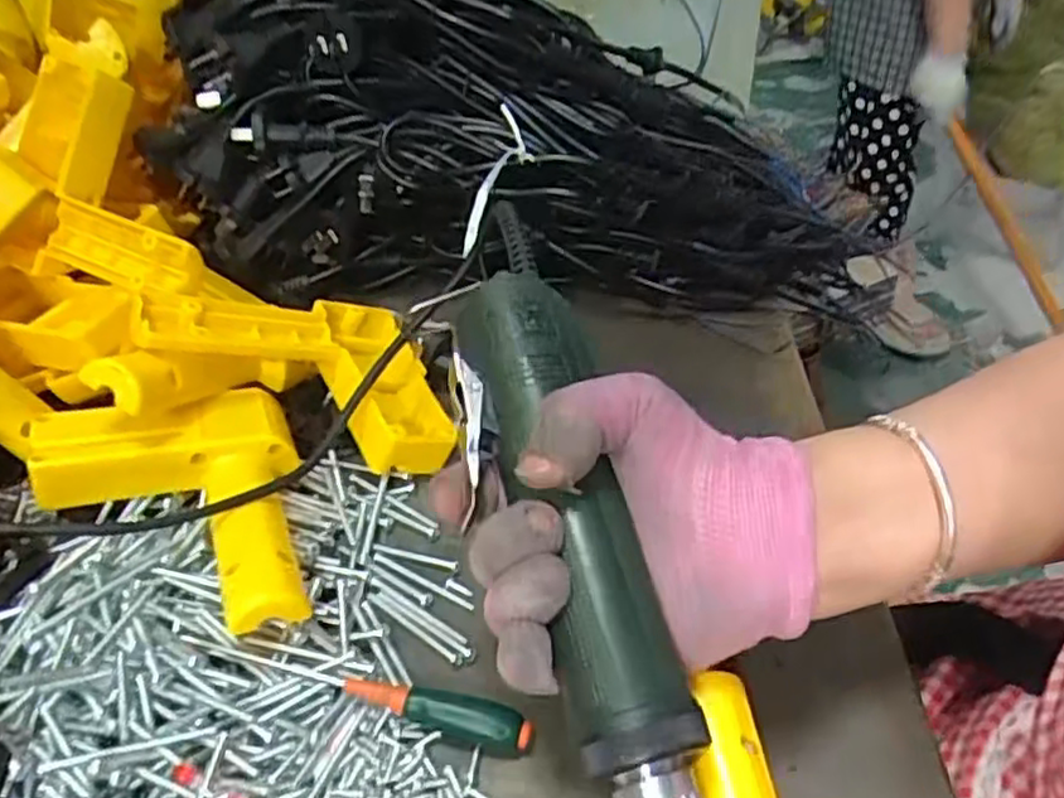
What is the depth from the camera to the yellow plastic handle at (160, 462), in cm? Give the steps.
Opposite edges: (25, 462), (299, 460)
True size across the view ≈ 12.4 cm
Size in pixels = √((299 − 25)² + (462 − 460)²) = 274 px
Focal length ≈ 810 px
Depth = focal length × true size / size in pixels = 810 × 12.4 / 274 = 36.7 cm
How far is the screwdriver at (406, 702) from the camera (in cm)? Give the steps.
Opposite edges: (245, 655), (525, 755)
True size across the view ≈ 12.0 cm
Size in pixels = √((525 − 245)² + (755 − 655)²) = 297 px
Depth = focal length × true size / size in pixels = 810 × 12.0 / 297 = 32.7 cm
